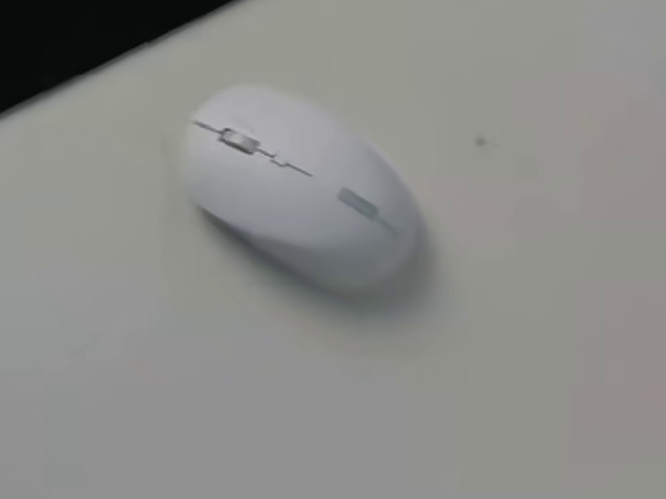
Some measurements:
1. From point column 240, row 256, how far is the mouse seen at column 298, row 185, in cm? Leave out the unit.
4.5
2. What's the depth to point column 315, row 422, in cm? Leave out the unit.
41.7
3. What's the camera depth reading for point column 94, row 91, in cm? Leave out the unit.
42.4
